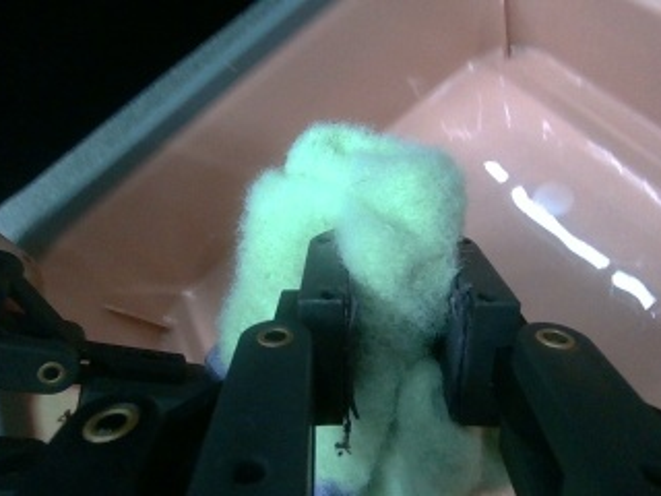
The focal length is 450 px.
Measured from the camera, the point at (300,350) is 7 cm away.
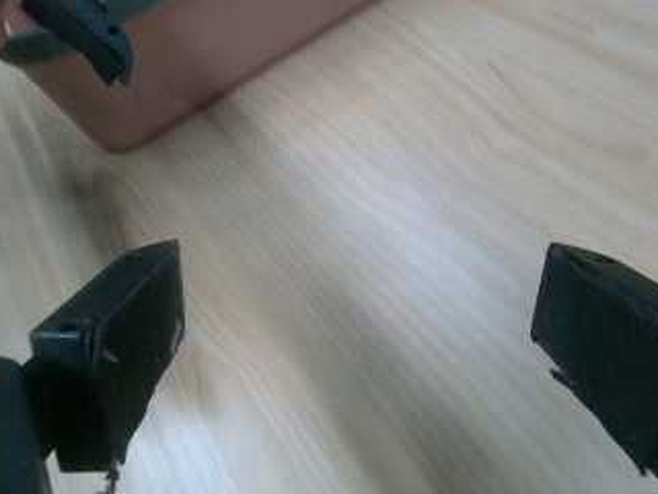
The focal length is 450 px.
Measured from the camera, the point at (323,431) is 18 cm away.
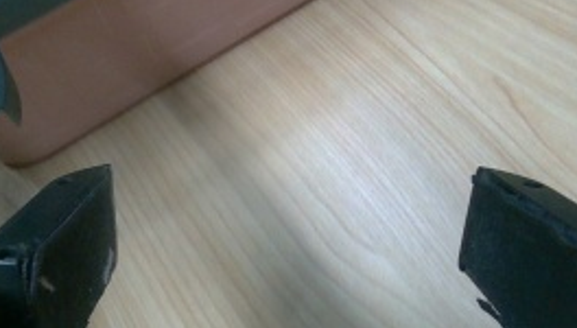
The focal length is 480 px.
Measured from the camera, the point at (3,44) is 17 cm away.
